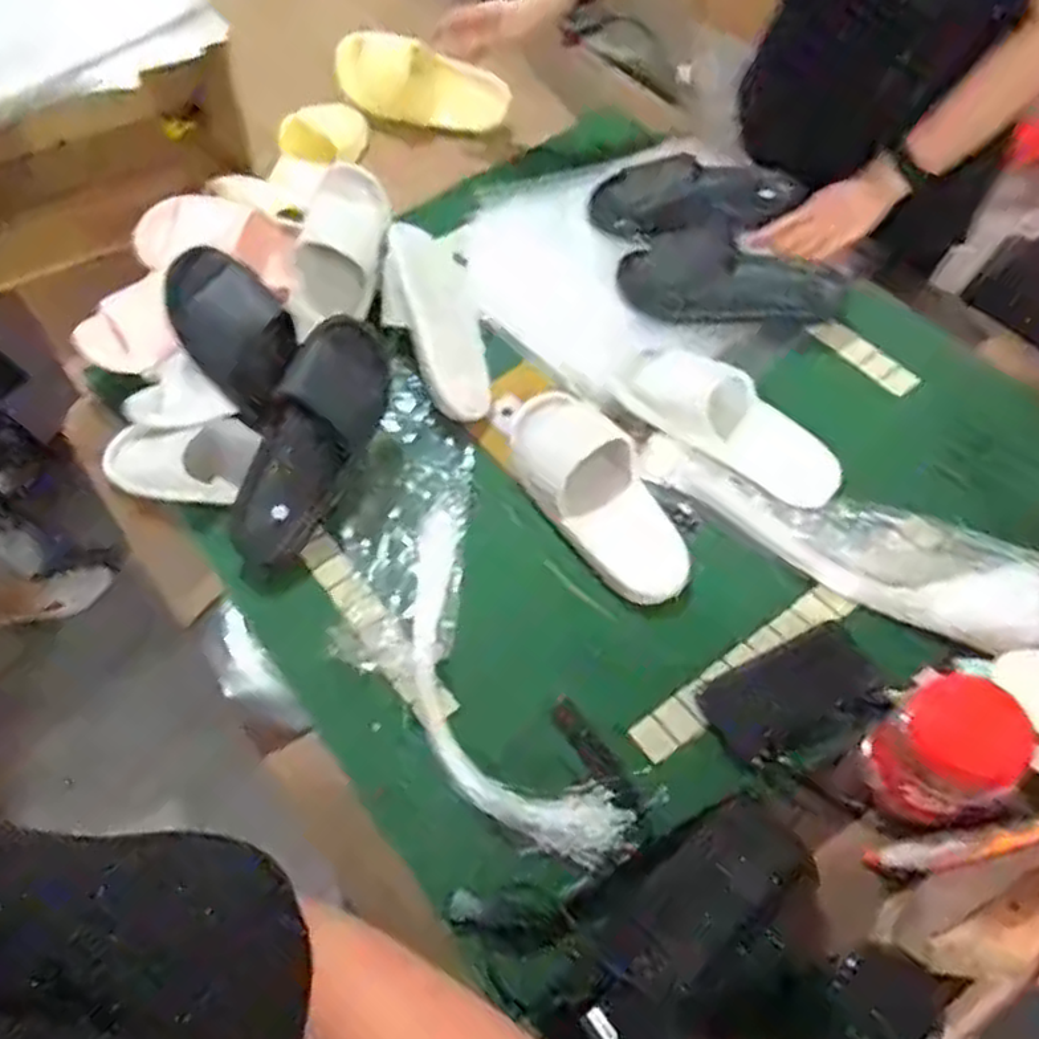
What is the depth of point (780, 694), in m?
0.820
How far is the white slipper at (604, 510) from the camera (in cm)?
94.0
